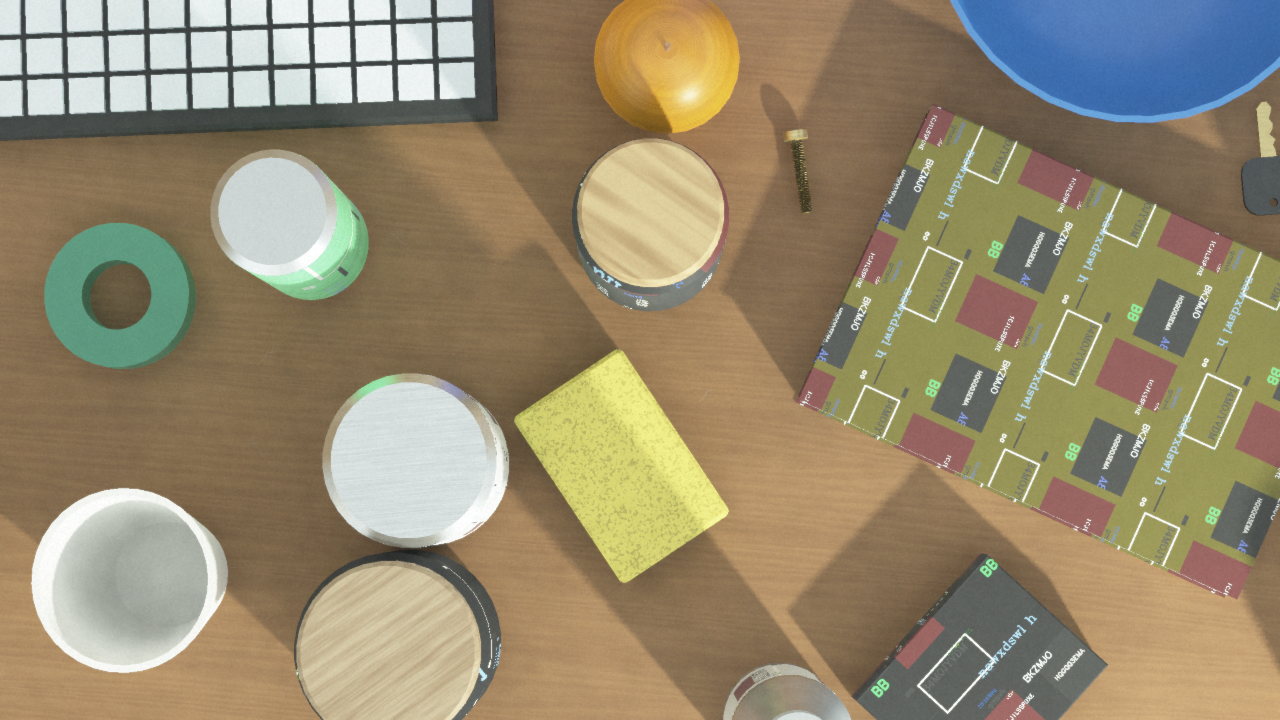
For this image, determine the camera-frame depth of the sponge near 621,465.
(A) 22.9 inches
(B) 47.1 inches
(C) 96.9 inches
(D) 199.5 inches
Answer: (B)
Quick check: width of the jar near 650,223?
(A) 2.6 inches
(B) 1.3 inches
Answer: (A)
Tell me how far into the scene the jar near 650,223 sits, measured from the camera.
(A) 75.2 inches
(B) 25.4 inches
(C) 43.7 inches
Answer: (C)
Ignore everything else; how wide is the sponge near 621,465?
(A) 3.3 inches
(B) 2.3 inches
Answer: (B)
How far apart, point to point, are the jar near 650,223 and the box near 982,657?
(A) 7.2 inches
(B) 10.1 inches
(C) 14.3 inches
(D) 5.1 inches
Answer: (B)
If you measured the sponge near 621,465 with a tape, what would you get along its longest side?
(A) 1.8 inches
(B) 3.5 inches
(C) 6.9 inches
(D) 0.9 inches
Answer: (B)
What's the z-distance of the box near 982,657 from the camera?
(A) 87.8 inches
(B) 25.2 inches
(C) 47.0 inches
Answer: (C)
